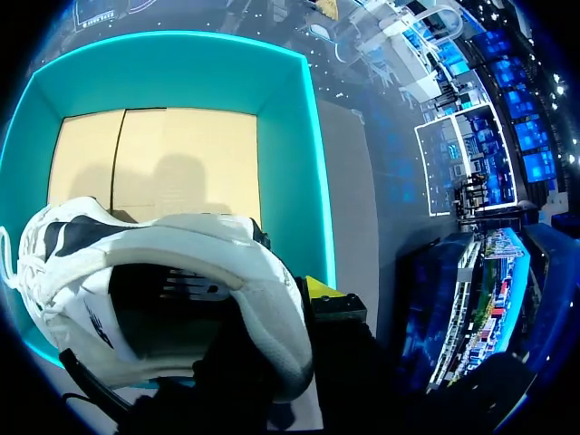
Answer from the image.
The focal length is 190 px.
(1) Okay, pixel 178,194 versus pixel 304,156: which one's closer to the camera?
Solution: pixel 304,156
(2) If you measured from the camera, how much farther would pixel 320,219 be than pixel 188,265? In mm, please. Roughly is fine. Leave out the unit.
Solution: 88
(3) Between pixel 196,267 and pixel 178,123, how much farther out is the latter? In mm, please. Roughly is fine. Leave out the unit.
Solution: 147
